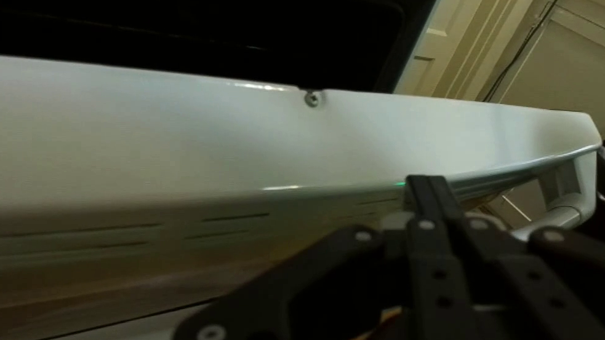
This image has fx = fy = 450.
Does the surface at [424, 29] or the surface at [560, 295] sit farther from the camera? surface at [424, 29]
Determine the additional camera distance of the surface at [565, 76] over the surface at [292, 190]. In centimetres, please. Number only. 121.4
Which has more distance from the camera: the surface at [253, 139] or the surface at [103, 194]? surface at [253, 139]
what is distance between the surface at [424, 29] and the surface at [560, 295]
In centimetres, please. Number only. 47.2
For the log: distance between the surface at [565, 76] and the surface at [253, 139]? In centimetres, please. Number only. 152.4
